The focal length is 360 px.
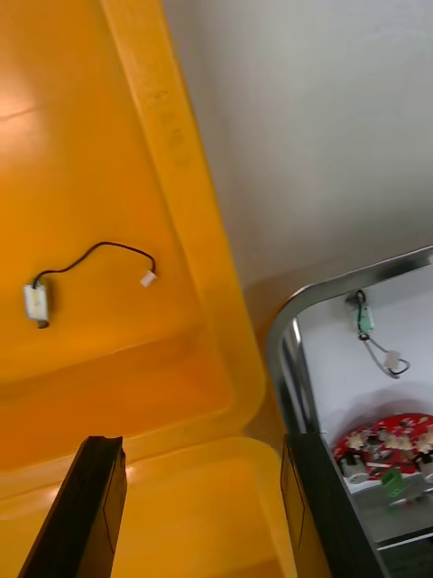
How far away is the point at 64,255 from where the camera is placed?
7.44 inches

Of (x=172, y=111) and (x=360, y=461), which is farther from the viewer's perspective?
(x=360, y=461)

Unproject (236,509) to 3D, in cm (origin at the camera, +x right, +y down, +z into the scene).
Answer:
(2.4, 19.2, 29.3)

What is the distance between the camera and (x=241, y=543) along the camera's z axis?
12.34 inches

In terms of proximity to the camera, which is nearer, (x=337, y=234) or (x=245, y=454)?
(x=245, y=454)

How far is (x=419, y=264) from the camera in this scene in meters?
0.181

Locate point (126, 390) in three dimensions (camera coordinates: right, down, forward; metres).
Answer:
(-0.044, 0.060, 0.193)

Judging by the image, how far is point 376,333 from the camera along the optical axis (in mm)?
232

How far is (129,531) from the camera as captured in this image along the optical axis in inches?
11.45

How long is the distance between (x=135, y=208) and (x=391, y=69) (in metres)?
0.143

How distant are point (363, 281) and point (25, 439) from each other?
0.629ft

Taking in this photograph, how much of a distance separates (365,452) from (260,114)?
0.251 m

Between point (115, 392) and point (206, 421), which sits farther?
point (115, 392)

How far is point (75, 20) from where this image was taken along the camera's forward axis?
0.486 ft

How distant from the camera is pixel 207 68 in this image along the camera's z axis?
0.534ft

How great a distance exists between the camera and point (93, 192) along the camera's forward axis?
0.583 feet

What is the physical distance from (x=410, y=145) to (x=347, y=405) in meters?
0.177

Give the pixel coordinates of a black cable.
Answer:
(88, 252)
